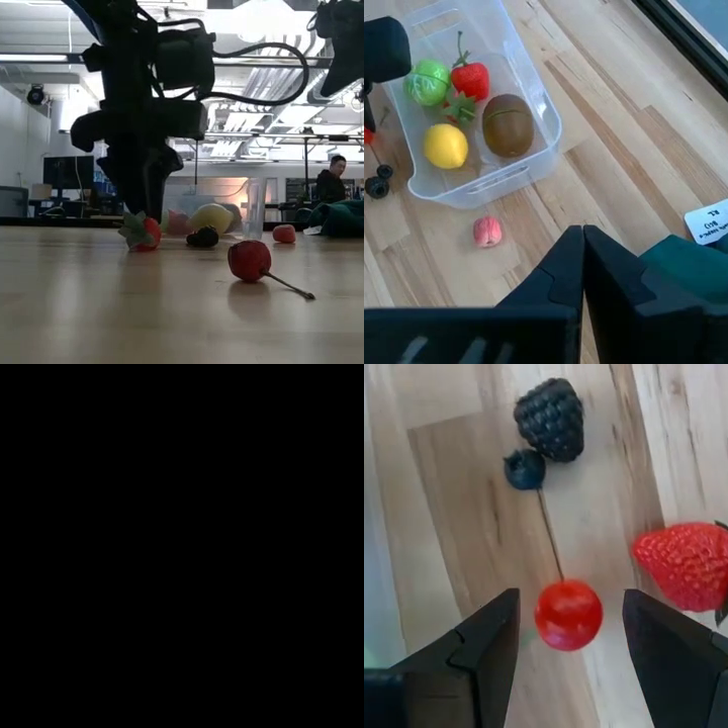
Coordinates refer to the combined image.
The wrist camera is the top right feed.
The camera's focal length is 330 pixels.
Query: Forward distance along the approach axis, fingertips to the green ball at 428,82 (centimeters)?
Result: It's 27.6 centimeters.
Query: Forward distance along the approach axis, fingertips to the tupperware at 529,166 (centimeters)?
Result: It's 21.5 centimeters.
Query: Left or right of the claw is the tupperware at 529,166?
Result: The tupperware at 529,166? left.
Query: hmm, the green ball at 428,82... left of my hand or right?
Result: Should be left.
